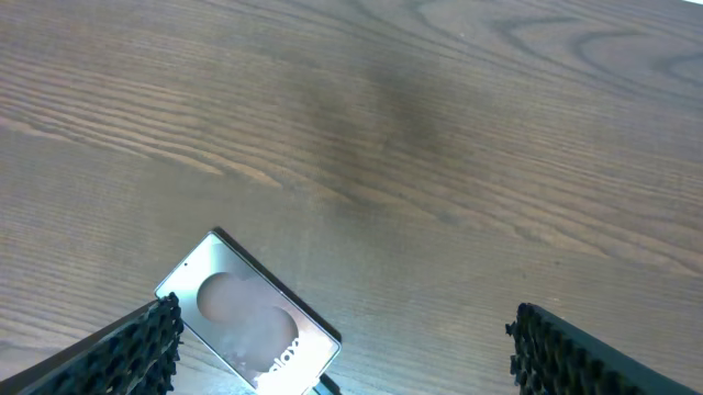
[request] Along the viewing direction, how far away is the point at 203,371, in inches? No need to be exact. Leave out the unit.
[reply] 12
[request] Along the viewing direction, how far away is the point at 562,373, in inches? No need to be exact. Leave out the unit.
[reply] 3
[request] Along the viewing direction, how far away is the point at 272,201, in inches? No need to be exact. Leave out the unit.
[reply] 14
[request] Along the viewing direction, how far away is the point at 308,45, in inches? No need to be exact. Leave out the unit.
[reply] 16
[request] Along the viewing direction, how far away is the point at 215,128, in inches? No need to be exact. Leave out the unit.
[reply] 15
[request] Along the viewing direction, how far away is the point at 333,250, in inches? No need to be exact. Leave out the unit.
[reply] 14
